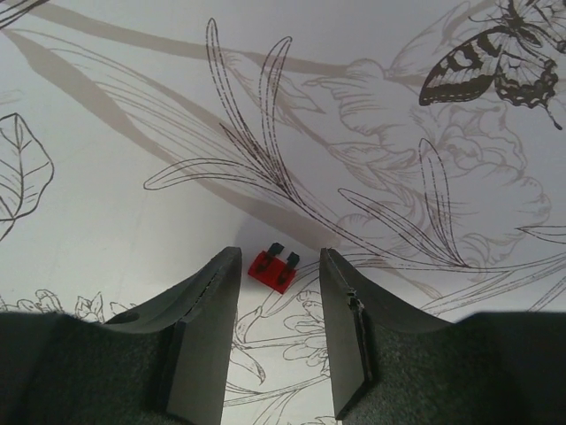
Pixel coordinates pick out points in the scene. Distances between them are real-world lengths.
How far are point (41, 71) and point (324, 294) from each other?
0.141 meters

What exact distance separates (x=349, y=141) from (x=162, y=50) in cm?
8.4

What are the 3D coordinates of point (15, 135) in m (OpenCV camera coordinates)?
(-0.109, -0.032, 0.138)

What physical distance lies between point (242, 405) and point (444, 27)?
19.2 centimetres

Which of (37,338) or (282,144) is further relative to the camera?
(282,144)

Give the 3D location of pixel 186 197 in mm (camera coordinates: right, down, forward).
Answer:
(-42, -7, 147)

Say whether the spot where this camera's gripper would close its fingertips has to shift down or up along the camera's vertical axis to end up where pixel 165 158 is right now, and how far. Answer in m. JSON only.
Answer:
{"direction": "up", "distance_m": 0.041}

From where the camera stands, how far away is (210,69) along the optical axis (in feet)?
0.455

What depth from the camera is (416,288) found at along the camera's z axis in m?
0.162

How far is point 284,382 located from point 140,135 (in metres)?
0.130

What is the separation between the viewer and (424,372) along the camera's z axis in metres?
0.049

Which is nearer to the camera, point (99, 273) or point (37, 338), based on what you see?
point (37, 338)

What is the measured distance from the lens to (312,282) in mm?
158

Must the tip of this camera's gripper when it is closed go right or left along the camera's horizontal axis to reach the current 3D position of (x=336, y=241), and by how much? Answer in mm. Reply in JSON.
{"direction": "right", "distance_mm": 28}

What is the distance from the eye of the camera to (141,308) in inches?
3.22

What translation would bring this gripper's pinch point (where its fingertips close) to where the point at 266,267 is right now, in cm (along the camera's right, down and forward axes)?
(-0.3, 0.6, 0.5)

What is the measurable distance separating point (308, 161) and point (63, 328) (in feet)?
0.401

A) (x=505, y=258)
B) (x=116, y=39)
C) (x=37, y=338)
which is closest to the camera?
(x=37, y=338)

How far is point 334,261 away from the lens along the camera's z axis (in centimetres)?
12.3

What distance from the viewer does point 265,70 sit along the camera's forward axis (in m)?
0.140

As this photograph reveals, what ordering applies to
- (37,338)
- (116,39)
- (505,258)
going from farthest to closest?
(505,258), (116,39), (37,338)

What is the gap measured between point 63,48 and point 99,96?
22 mm

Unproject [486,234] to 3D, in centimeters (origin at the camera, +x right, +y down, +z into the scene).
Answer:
(9.3, 0.9, 16.0)

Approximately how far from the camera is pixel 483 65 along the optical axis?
0.478ft

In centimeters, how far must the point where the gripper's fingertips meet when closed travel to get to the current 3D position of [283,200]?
2.4

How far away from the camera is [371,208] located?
0.154 m

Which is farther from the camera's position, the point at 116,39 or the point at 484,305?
the point at 484,305
